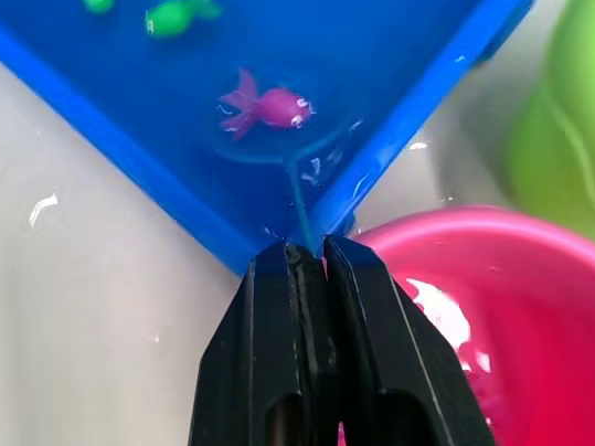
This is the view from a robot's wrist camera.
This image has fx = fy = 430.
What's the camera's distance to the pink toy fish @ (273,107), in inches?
about 7.6 in
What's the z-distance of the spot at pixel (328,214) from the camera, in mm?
about 126 mm
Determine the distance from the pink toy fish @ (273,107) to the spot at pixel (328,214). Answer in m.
about 0.085 m
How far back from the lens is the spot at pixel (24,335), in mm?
about 229 mm
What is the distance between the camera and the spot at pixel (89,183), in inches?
about 9.5 in
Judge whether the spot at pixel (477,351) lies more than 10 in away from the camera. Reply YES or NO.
NO
